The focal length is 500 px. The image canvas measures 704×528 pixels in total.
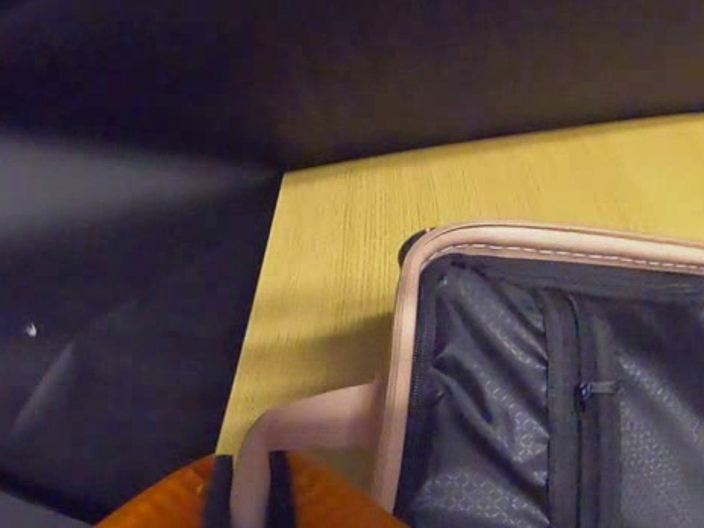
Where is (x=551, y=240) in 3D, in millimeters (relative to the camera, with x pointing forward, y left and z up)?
(200, -87, 10)

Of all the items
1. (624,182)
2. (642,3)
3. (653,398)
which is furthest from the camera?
(624,182)

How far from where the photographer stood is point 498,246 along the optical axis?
20.2 cm

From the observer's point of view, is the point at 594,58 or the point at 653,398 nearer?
the point at 653,398

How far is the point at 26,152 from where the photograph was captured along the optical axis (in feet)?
1.03

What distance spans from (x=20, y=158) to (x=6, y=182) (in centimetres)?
2.6

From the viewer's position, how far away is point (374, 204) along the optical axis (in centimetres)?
39.5

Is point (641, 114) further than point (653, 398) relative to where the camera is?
Yes

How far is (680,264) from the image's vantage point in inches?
7.73

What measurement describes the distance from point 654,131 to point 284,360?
1.298 feet

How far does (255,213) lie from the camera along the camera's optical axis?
0.44 m

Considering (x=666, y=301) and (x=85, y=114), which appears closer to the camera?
(x=666, y=301)

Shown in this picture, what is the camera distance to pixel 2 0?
0.21 meters

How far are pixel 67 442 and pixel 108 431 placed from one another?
0.05m

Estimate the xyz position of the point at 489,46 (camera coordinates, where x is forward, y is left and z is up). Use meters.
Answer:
(0.301, -0.102, 0.167)

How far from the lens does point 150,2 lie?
9.54 inches

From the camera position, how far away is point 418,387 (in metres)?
0.17

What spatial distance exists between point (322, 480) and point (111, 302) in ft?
1.21

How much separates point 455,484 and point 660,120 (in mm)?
425

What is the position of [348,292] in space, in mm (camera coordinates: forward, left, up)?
(347, 2, -22)

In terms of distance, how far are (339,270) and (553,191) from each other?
0.18 m

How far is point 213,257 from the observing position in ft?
1.47

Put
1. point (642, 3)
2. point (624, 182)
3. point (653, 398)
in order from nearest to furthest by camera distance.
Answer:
point (653, 398) < point (642, 3) < point (624, 182)
